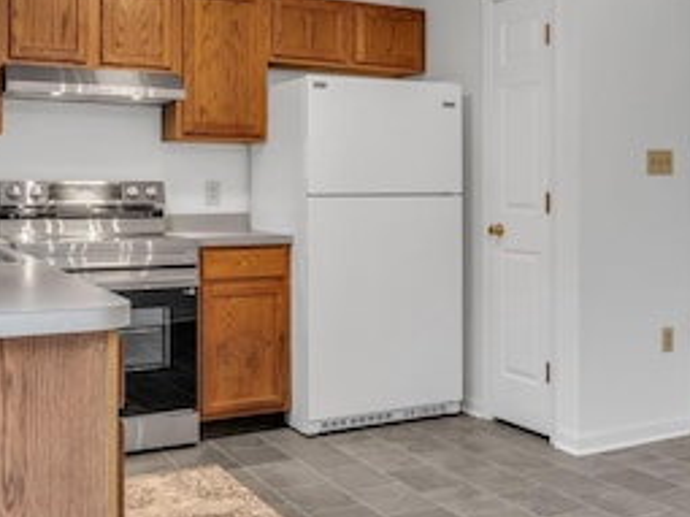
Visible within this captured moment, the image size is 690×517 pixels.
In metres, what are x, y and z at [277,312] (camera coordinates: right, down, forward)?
(-0.30, 0.25, 4.62)

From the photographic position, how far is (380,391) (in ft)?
15.0

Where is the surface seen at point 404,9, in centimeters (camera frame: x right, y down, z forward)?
(33, -134, 506)

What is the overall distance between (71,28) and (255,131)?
965mm

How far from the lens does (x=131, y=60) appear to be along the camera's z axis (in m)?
4.54

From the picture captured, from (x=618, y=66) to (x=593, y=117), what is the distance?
0.27m

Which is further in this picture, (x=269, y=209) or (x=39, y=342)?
(x=269, y=209)

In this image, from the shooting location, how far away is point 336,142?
4.46 meters

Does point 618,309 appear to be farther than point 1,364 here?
Yes

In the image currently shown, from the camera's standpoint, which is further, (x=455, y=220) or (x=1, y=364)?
(x=455, y=220)

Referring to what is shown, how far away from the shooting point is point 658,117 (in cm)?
416

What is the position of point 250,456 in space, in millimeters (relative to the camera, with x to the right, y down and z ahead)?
(-385, 829, 4198)

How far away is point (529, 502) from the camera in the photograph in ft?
11.4

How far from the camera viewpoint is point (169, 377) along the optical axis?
14.2 feet

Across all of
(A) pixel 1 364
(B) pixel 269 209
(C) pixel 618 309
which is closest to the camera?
(A) pixel 1 364

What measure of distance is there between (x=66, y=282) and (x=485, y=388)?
2865mm

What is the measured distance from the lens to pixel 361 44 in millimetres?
4977

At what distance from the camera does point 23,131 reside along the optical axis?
469 centimetres

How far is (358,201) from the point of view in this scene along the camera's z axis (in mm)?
4502

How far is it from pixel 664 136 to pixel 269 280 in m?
1.95

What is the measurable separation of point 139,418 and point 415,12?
2.49 meters

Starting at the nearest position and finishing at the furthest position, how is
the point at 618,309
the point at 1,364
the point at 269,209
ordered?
the point at 1,364 < the point at 618,309 < the point at 269,209

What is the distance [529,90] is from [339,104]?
884 mm
